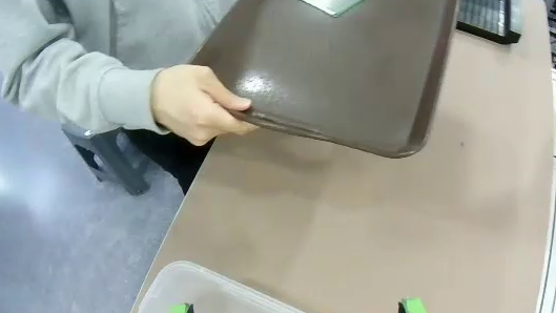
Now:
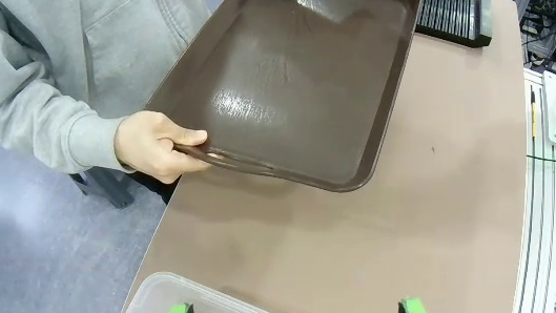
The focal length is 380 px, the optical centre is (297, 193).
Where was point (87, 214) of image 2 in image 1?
[101, 201]
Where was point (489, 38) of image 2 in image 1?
[518, 35]
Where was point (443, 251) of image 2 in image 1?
[469, 249]
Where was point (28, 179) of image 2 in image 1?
[43, 163]
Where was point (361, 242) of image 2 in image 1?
[386, 236]
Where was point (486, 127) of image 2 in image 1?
[514, 124]
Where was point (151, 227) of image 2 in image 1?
[166, 215]
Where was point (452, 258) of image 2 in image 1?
[478, 257]
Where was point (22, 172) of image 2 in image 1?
[36, 157]
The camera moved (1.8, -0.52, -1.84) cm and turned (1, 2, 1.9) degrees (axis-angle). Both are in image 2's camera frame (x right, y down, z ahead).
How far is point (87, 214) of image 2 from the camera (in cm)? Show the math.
Match in image 1: (101, 201)
Lens distortion: too large to triangulate
Estimated depth ≈ 153.4 cm
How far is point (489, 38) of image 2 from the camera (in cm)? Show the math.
Match in image 1: (518, 35)
Lens distortion: too large to triangulate
Estimated depth ≈ 69.9 cm
